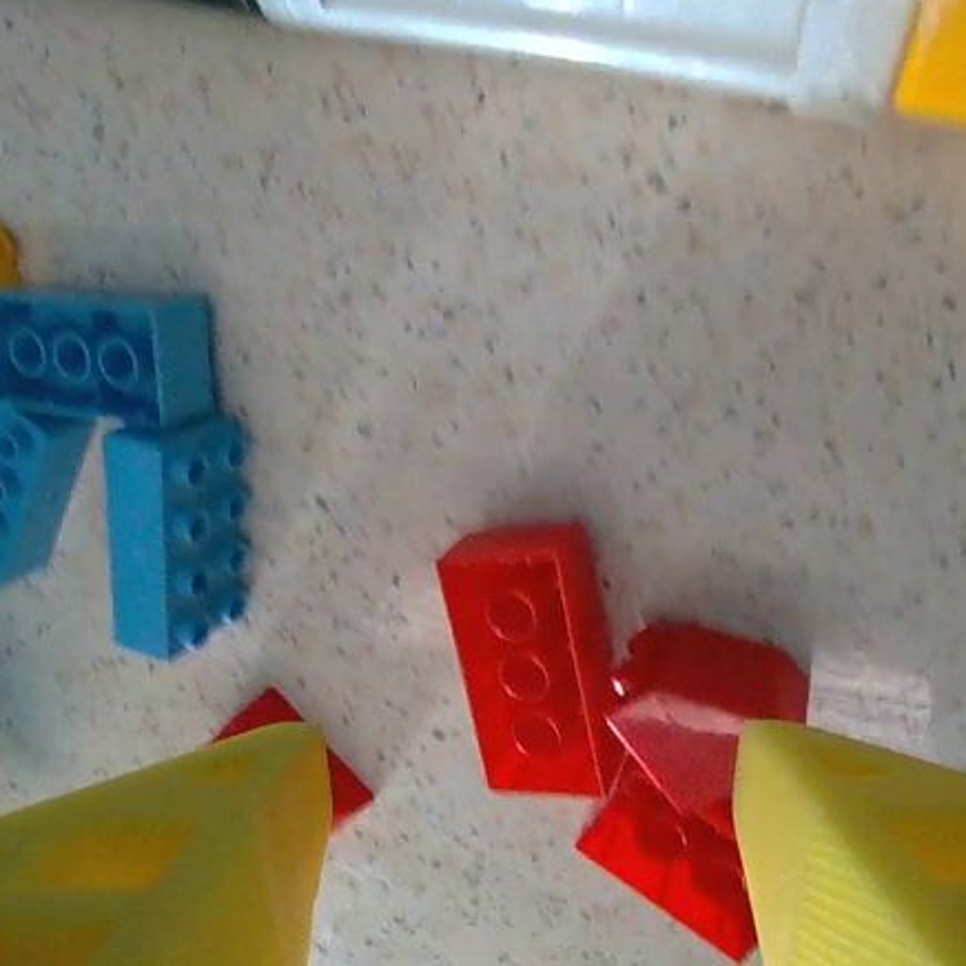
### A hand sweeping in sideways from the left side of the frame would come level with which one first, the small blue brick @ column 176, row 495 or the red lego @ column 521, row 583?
The small blue brick.

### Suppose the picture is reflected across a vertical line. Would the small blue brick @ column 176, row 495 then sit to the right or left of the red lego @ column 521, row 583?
Right.

